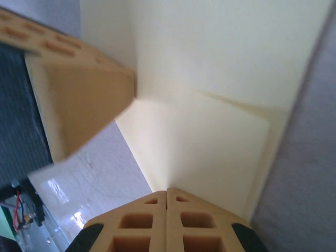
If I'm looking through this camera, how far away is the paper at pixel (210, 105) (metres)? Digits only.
0.066
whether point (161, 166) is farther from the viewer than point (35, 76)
Yes
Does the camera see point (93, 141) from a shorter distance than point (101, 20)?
No
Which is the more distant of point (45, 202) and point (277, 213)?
point (45, 202)
